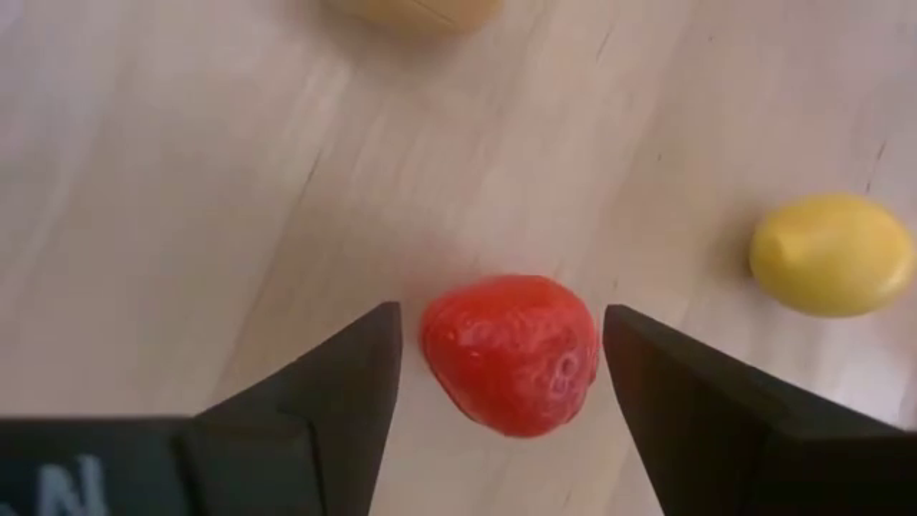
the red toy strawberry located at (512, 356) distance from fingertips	6 mm
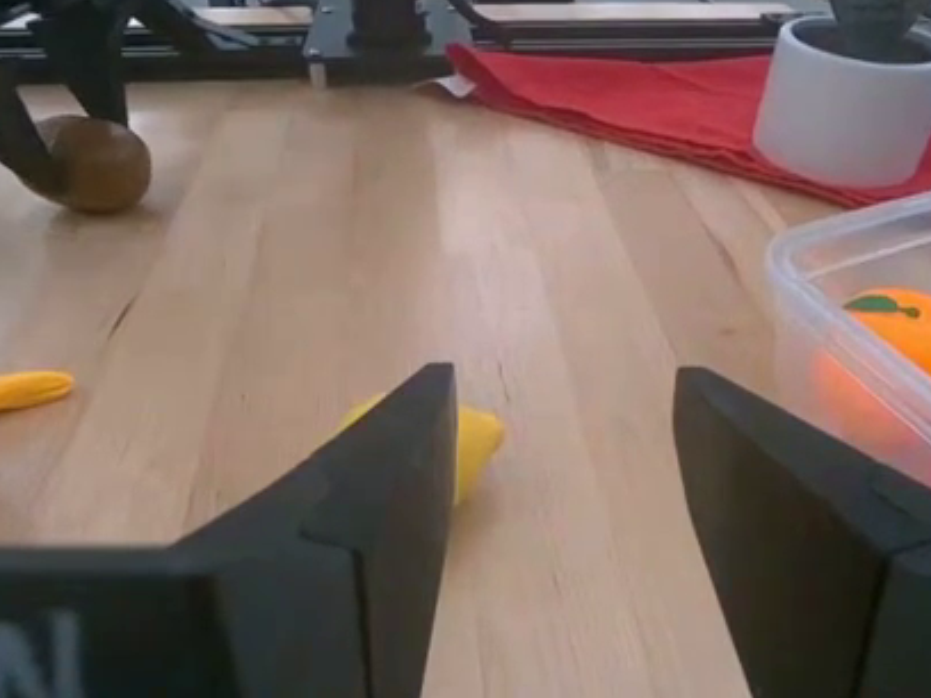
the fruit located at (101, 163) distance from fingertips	356 mm
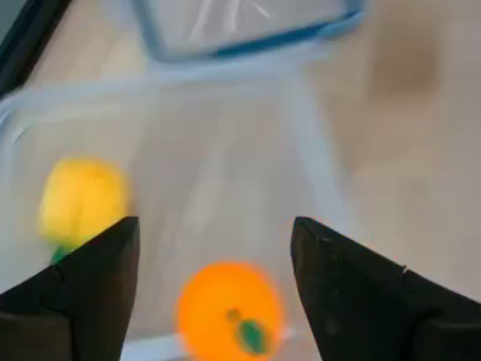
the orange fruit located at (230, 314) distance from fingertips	83 mm
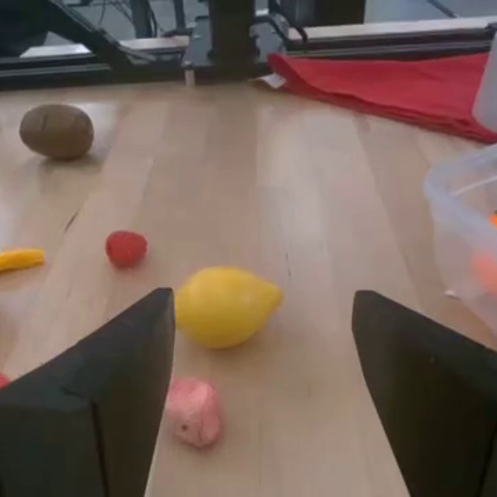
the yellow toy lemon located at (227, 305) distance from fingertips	118 mm
